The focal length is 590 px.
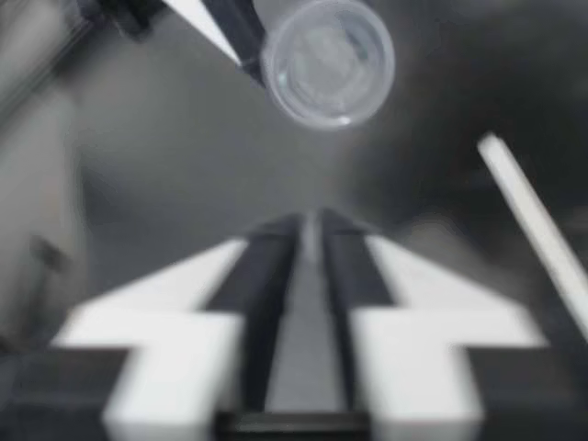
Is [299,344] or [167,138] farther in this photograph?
[167,138]

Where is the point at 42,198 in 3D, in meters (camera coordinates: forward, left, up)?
(0.571, 0.242, 0.029)

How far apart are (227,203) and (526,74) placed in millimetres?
199

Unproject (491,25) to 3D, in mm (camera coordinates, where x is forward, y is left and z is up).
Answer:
(301, -103, 105)

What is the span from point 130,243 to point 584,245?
0.324m

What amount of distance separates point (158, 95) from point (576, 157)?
0.342 meters

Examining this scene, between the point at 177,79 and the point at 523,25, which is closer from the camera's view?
the point at 523,25

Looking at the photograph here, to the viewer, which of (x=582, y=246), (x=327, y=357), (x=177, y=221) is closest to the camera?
(x=582, y=246)

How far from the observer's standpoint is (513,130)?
0.275 meters

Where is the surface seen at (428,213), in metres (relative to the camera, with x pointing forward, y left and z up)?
(0.289, -0.068, 0.008)

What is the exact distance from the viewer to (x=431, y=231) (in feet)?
0.934

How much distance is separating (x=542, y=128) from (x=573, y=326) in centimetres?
9.2

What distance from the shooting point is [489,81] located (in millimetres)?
291

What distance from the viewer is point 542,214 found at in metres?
0.253

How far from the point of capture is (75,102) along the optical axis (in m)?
0.584

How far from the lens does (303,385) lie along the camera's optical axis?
0.986 ft

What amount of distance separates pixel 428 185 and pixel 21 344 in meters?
0.386

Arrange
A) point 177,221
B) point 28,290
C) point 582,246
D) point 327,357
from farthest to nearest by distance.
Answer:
point 28,290, point 177,221, point 327,357, point 582,246

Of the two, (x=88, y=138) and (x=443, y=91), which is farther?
(x=88, y=138)

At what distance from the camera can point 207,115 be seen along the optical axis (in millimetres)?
436

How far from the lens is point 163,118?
0.471 metres

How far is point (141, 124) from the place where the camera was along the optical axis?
49.1 centimetres

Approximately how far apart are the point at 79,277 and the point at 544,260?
0.367m
